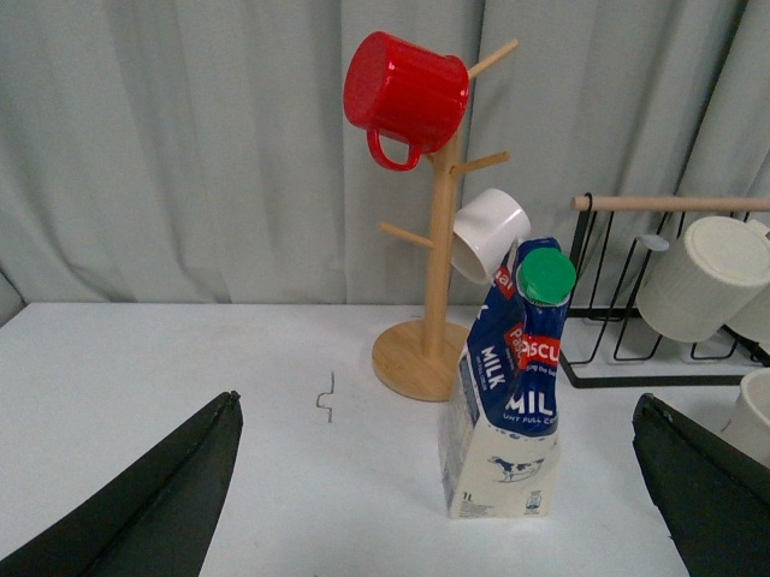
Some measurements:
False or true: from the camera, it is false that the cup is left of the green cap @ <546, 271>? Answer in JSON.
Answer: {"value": "false"}
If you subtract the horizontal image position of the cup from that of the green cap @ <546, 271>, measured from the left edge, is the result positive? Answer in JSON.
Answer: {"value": "yes"}
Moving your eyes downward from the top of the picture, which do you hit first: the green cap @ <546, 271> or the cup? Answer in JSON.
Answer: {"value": "the cup"}
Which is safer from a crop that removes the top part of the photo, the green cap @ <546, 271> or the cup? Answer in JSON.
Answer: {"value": "the green cap"}
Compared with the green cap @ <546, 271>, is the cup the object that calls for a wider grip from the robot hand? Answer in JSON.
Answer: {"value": "yes"}
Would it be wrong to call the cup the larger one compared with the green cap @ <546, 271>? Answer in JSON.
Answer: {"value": "no"}
